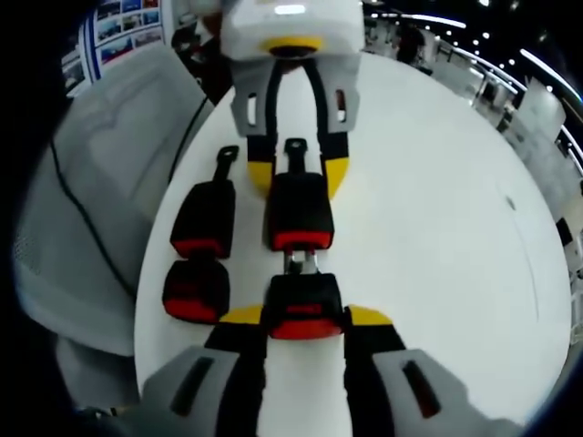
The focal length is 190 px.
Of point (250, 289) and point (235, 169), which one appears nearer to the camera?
point (250, 289)

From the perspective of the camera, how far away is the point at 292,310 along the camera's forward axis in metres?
0.114

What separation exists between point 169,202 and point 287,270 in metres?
0.162

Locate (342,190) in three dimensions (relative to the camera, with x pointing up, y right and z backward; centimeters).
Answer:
(3.6, 4.9, -20.2)

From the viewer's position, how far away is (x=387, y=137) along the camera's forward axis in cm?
26.5

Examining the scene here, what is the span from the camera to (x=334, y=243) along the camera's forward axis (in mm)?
170

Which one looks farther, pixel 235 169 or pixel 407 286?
pixel 235 169

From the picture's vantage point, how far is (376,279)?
0.499 feet

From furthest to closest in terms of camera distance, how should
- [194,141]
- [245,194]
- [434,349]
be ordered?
[194,141] → [245,194] → [434,349]

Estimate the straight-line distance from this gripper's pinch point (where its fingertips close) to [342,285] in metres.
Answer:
0.043

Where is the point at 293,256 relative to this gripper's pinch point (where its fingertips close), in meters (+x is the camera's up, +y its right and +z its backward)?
(0.036, -0.007, -0.029)

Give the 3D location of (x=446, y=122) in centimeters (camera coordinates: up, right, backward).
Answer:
(27.6, 40.6, -35.2)

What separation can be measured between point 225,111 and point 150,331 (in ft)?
1.215

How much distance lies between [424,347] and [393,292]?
0.065m

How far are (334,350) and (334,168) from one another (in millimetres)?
147

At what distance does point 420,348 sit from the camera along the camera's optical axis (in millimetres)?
117

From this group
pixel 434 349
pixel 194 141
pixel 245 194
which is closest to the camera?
pixel 434 349

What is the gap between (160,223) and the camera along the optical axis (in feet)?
0.585

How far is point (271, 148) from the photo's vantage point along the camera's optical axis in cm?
14.6

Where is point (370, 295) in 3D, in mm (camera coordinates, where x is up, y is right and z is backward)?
(-60, 61, -146)

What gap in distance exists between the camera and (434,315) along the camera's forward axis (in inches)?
5.17

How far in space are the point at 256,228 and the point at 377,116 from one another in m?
0.308

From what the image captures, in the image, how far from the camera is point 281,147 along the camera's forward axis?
240 millimetres

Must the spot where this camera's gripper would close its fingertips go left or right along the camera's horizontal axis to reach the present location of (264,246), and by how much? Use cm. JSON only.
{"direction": "left", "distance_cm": 3.3}

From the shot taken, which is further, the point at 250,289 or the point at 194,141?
the point at 194,141

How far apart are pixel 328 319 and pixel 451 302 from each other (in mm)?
138

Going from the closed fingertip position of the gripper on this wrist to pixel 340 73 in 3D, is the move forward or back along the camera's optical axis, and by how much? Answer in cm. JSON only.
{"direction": "back", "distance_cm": 1.9}
